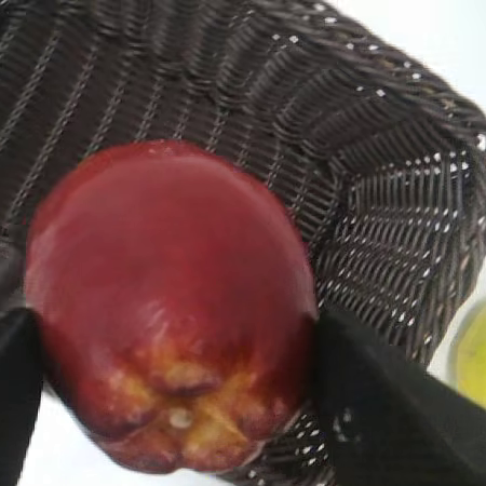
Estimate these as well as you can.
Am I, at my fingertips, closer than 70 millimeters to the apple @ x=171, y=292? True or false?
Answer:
True
